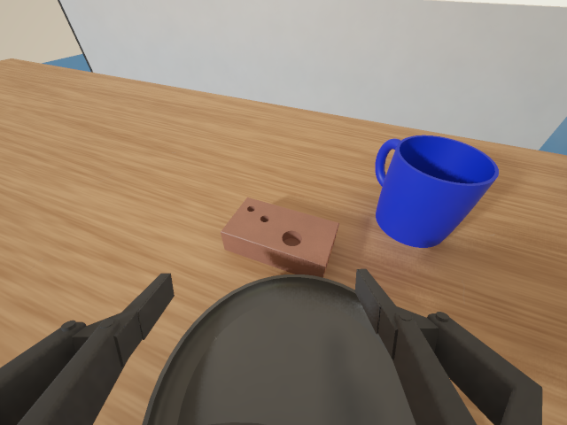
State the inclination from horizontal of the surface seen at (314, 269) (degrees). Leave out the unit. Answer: 90
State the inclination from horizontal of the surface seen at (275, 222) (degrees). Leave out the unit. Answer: 0
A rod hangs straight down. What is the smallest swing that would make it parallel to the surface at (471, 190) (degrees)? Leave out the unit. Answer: 0
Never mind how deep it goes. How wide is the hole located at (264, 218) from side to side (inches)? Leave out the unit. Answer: 0.3
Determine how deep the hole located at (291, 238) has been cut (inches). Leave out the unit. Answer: 0.4
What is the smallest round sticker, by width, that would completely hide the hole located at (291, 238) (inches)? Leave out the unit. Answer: 0.6
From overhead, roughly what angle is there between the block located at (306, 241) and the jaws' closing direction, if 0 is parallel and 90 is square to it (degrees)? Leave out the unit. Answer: 23
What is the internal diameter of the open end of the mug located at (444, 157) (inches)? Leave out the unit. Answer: 2.7
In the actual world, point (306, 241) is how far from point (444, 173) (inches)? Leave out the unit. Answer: 6.0
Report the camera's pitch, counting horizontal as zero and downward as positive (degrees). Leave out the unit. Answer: 44
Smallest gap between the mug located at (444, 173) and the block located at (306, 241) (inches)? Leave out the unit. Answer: 1.9
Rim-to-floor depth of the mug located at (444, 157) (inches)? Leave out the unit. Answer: 2.7
